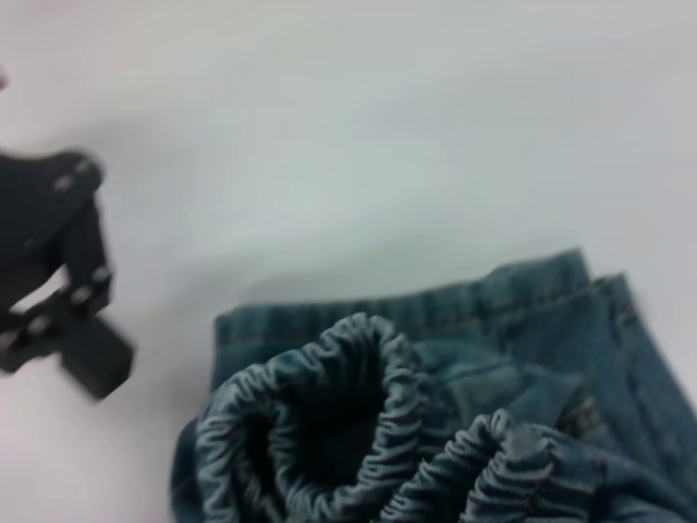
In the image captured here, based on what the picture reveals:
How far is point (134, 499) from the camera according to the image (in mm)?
271

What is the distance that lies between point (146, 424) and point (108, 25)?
27.1 cm

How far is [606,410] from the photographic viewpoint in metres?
0.26

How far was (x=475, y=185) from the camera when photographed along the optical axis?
0.33m

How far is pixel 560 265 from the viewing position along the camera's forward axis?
0.29 m

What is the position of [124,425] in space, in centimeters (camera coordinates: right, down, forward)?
(-10.0, 7.0, 28.8)

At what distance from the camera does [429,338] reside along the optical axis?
0.28 m

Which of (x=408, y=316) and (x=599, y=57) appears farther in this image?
(x=599, y=57)

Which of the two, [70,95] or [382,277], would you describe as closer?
[382,277]

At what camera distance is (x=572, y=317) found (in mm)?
284

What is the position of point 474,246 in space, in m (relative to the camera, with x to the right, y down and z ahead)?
(0.057, -0.008, 0.316)

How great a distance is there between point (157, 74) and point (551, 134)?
0.762 feet

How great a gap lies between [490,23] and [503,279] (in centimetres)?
18.0

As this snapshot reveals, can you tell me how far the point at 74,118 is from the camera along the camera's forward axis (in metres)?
0.39

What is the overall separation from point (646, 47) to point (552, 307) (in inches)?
7.08

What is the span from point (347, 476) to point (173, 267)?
13.9 centimetres

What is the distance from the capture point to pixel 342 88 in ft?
1.24

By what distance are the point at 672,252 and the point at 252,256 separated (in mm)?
197

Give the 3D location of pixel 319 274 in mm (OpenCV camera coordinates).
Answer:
(-17, 5, 317)

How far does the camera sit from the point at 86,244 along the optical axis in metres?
0.23
